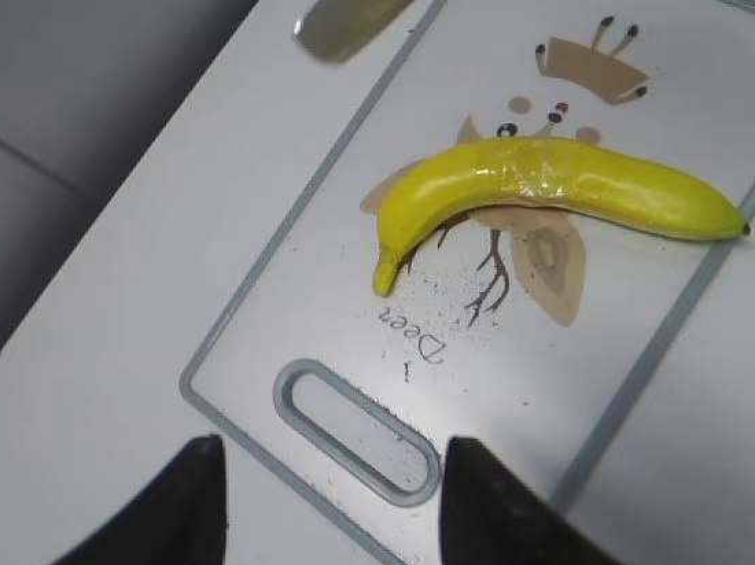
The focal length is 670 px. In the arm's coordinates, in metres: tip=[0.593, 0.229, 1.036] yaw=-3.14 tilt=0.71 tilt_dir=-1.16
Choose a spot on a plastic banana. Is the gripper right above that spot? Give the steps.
Plastic banana: pixel (558, 172)
Where the gripper would land: (485, 503)
Offset right in the picture ≈ 0.049 m
Offset up in the picture ≈ 0.163 m
Picture right, in the arm's axes = (cos(yaw), sin(yaw)) = (cos(-3.14), sin(-3.14)) = (-1.000, -0.002)
Picture up, in the arm's axes = (-sin(yaw), cos(yaw)) = (0.002, -1.000)
Move = offset right × picture right + offset up × picture up = 0.049 × (-1.000, -0.002) + 0.163 × (0.002, -1.000) = (-0.049, -0.163) m
Target = tip + move = (0.593, 0.229) + (-0.049, -0.163) = (0.544, 0.066) m
Length of the move = √((-0.049)² + (-0.163)²) = 0.170 m
Lined up (within 0.02 m)? 0.170 ≥ 0.02, so no
